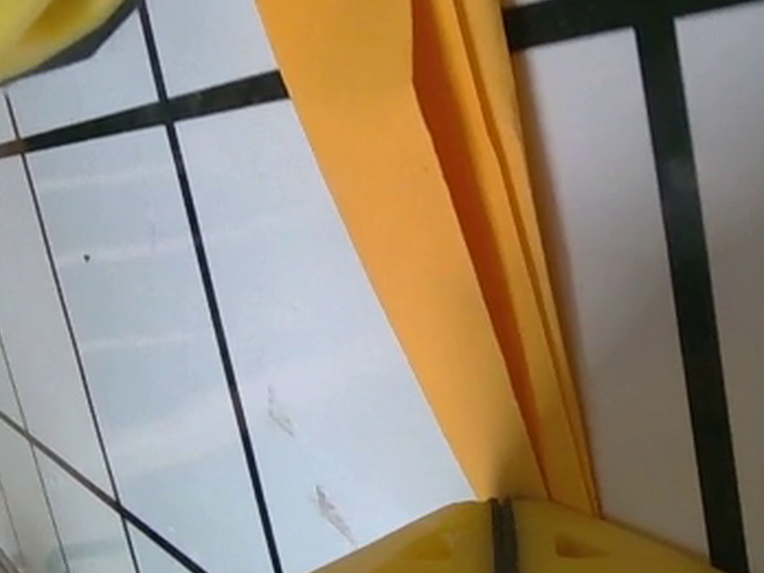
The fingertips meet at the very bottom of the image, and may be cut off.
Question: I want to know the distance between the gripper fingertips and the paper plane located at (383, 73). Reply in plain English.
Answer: The separation between the fingertips and the paper plane located at (383, 73) measures 5.3 cm.

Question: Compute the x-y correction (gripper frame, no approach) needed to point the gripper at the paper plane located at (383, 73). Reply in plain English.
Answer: The in-plane displacement from the gripper axis to the paper plane located at (383, 73) amounts to 1.3 cm left and 4.7 cm up.

